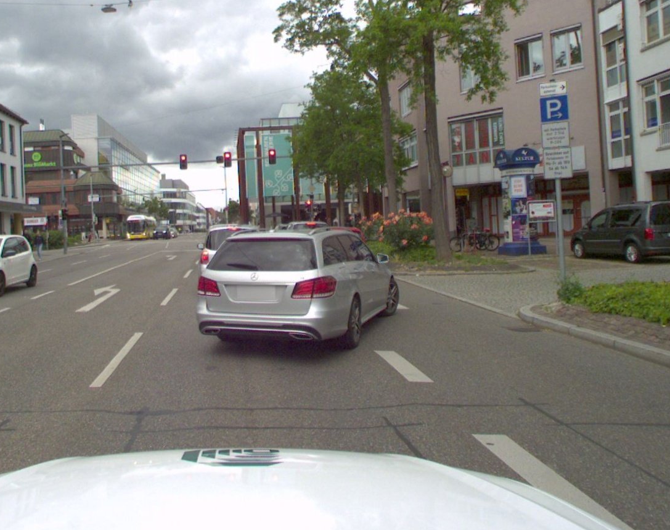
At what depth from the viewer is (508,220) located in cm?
2529

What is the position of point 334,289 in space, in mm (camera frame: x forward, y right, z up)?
(6884, -71, -264)

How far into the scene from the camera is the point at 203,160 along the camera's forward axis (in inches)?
1578

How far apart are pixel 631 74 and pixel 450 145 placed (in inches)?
429

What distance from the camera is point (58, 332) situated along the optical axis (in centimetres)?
821

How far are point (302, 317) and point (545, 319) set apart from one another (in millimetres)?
4530

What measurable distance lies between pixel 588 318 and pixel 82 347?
272 inches

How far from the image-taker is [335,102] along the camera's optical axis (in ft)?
94.3

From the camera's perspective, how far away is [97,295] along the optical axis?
12.5m

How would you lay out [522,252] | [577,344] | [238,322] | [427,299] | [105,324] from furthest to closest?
[522,252]
[427,299]
[105,324]
[577,344]
[238,322]

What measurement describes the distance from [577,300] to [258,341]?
204 inches

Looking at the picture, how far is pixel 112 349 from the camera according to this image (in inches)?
282

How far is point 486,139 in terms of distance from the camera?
35.8 m

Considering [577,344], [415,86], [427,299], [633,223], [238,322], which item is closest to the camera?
[238,322]

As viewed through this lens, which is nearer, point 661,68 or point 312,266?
point 312,266

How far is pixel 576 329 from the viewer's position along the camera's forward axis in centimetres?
886

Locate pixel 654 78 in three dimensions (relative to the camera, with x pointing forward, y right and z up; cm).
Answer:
(2707, 1271, 766)

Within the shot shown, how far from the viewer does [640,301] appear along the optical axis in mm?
8812

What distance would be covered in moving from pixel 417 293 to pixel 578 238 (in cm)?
1146

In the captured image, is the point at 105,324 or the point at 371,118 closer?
the point at 105,324

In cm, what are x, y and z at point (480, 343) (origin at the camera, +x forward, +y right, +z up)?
(803, 170, -95)

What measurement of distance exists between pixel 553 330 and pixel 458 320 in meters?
1.36

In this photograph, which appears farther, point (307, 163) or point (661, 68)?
point (307, 163)
